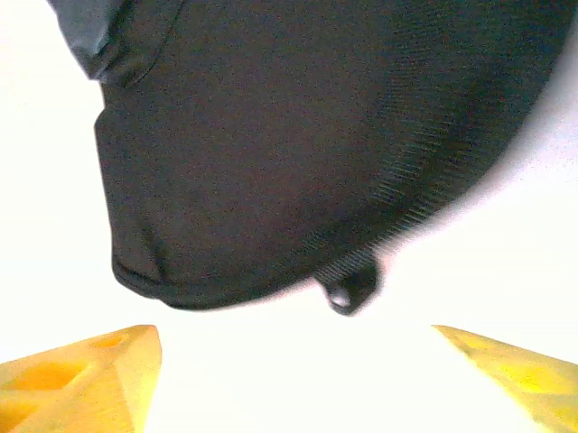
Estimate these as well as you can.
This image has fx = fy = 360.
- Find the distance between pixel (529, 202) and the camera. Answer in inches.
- Approximately 5.5 inches.
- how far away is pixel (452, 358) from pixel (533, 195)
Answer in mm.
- Approximately 92 millimetres.
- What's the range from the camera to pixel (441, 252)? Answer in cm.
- Approximately 16.7 centimetres.
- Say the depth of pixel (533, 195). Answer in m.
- Approximately 0.138 metres.
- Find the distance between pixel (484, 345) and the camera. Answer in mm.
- Approximately 79 millimetres.
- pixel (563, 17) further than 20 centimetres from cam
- Nope.
